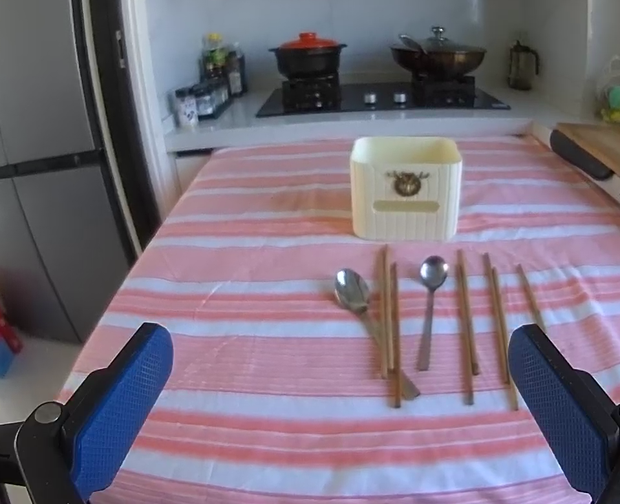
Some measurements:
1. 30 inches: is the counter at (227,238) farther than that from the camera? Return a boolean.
false
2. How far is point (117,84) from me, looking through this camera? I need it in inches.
34.3 inches
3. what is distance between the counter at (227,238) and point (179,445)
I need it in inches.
14.6 inches
